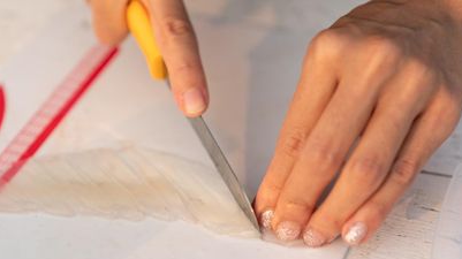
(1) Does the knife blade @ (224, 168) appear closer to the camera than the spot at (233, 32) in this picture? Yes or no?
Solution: yes
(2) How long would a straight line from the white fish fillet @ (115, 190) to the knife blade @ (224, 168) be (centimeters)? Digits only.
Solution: 6.1
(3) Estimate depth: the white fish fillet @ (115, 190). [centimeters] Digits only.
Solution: 58.1
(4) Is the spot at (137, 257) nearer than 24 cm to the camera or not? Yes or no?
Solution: no
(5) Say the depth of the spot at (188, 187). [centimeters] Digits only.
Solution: 58.2
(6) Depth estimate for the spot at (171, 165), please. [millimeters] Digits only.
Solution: 596
